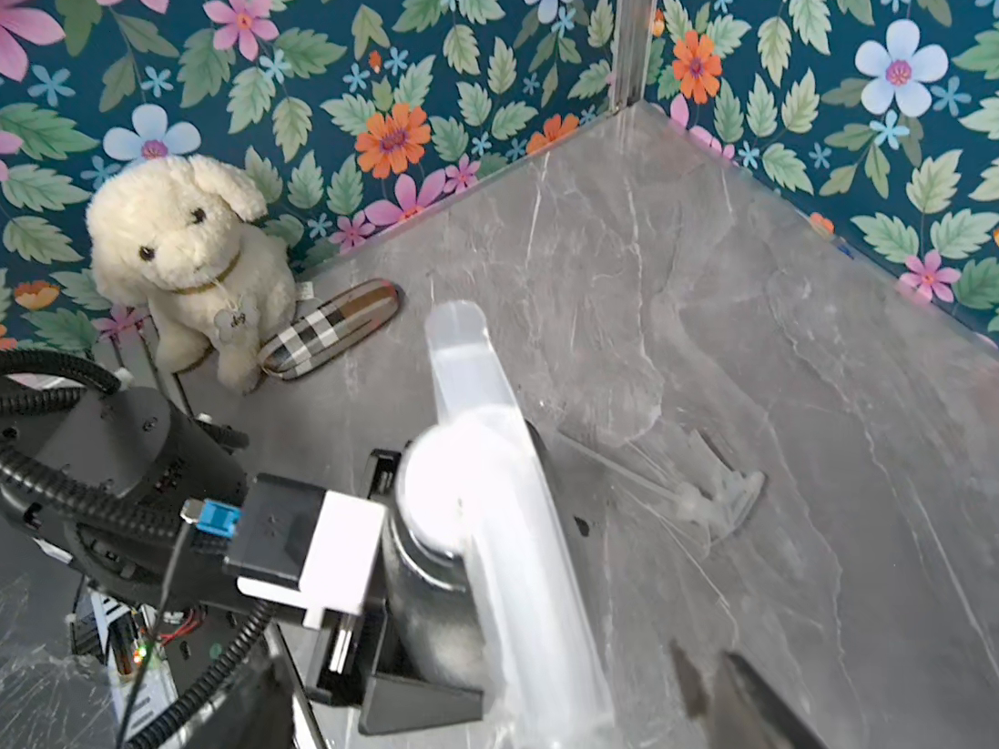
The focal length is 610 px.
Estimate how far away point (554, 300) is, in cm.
70.7
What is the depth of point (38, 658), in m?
0.520
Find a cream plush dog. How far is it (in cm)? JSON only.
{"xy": [181, 251], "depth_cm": 54.5}
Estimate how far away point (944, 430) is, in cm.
58.2
